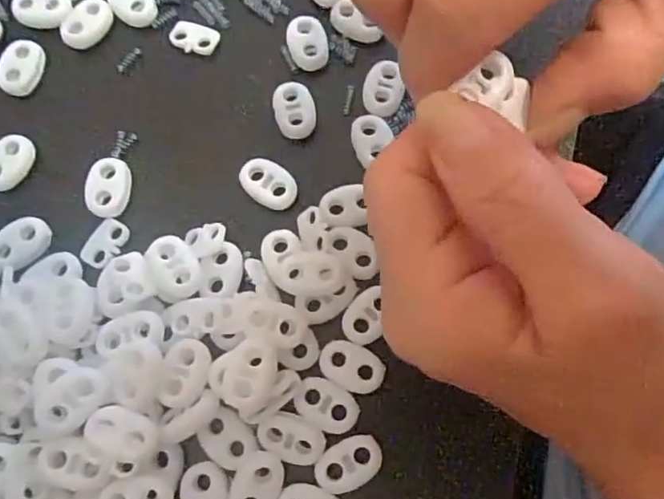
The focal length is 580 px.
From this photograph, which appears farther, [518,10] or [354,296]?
[354,296]

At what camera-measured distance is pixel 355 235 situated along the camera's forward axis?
20.9 centimetres

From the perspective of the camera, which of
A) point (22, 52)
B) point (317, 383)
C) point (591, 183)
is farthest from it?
point (22, 52)

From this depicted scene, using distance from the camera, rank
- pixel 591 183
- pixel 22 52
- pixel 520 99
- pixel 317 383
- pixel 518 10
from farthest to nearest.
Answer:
pixel 22 52
pixel 317 383
pixel 591 183
pixel 520 99
pixel 518 10

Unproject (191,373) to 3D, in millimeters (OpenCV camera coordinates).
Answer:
(-46, 41, 191)

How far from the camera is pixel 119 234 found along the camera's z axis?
21.5 centimetres

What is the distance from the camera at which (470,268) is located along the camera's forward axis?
13.1 centimetres

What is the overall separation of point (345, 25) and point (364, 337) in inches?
4.86

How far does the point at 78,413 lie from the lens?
18.4 centimetres

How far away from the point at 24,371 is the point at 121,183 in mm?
73

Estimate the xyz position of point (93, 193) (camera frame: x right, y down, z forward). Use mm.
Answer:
(-87, -20, 217)

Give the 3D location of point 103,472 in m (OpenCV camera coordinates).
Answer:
(-0.071, 0.069, 0.181)

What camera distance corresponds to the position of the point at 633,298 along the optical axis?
0.11 metres

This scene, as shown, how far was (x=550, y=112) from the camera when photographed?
0.474 feet

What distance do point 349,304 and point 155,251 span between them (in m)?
0.07

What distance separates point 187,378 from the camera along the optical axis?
19.0cm

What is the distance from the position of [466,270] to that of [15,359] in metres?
0.15

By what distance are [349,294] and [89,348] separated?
0.297 feet

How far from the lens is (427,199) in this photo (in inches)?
5.64

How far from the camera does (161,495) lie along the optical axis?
0.18 metres

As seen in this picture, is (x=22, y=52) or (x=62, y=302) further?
(x=22, y=52)

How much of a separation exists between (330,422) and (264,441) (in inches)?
0.88
